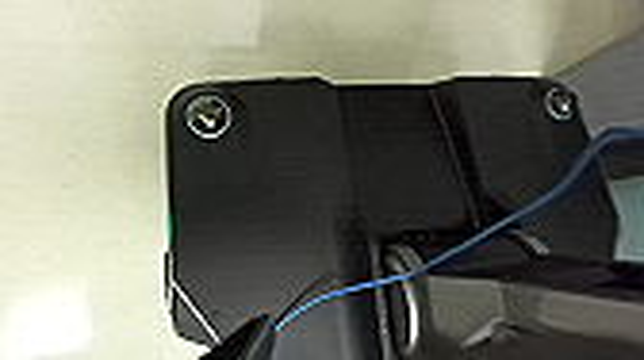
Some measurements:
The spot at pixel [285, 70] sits 30.1 in from the camera.
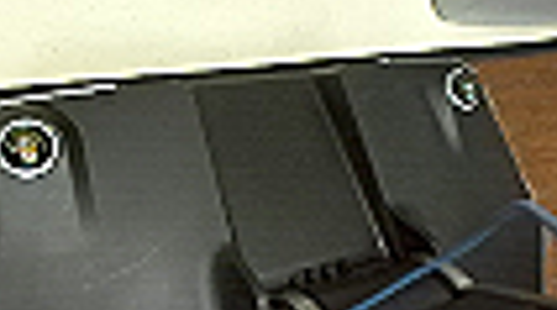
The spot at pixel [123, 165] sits 17.9 in from the camera.
